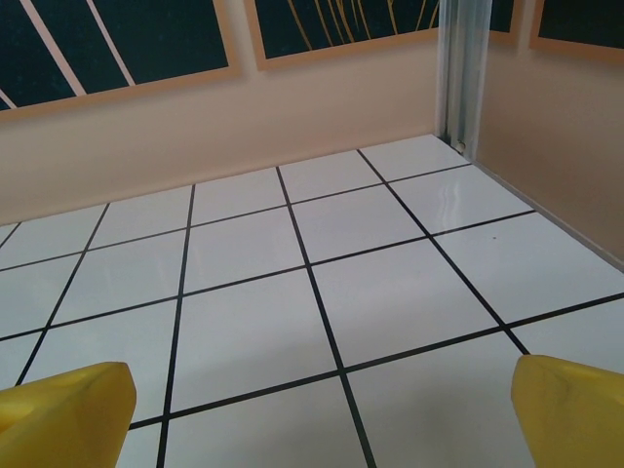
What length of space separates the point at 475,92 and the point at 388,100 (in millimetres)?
102

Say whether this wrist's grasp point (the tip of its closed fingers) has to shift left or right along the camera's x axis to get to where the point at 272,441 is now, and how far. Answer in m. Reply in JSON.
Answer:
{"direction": "left", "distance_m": 0.022}

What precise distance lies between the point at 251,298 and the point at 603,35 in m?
0.344

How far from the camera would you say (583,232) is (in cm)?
34.7

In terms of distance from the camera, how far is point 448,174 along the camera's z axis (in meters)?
0.395

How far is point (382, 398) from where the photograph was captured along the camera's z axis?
0.664 ft

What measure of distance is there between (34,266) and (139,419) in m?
0.232

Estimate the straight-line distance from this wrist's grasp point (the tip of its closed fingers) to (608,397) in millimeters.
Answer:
57

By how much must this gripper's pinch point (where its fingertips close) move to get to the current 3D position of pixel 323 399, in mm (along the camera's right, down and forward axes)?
(4, 52, 113)

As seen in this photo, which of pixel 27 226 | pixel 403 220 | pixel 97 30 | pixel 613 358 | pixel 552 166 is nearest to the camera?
pixel 613 358

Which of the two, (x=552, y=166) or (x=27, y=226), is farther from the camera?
(x=27, y=226)

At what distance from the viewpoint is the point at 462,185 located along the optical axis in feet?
1.216

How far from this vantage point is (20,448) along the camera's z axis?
0.061 metres

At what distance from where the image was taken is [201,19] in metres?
0.408

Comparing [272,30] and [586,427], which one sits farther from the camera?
[272,30]

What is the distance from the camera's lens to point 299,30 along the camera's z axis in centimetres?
43.1

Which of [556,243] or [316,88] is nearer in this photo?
[556,243]

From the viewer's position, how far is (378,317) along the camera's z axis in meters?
0.249

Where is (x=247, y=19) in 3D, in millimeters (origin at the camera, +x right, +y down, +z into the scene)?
(-70, -238, 416)

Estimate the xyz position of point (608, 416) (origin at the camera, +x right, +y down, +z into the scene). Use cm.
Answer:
(5.0, 3.0, 6.4)

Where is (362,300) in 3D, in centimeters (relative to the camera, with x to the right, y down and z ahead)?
(3.5, 4.3, 26.3)

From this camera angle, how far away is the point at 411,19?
1.462 ft

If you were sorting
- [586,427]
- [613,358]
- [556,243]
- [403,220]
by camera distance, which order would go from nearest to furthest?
[586,427] < [613,358] < [556,243] < [403,220]

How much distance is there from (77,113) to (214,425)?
391mm

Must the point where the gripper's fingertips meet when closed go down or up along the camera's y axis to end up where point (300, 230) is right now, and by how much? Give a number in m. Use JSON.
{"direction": "up", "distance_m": 0.041}

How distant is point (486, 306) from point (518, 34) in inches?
12.16

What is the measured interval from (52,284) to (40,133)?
204 millimetres
